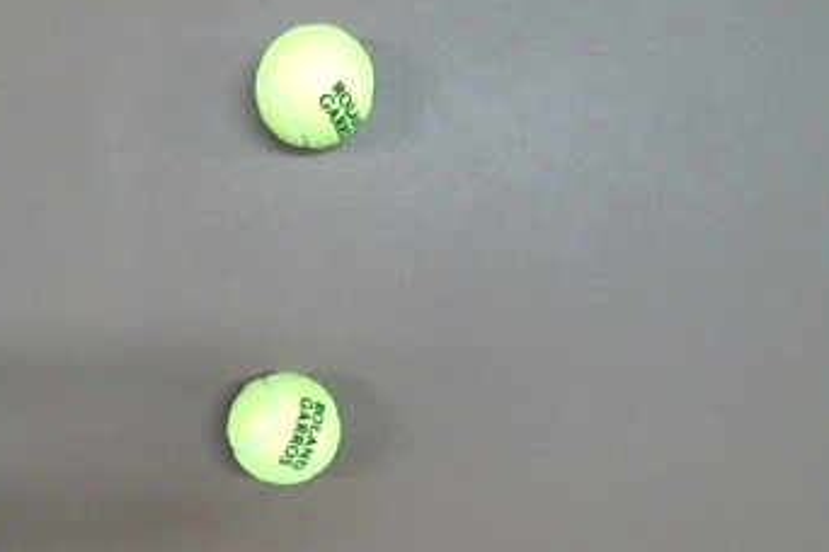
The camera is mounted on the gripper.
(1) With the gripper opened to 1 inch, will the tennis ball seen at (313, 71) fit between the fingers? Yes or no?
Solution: No
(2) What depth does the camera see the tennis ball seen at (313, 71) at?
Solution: Around 51.6 centimeters
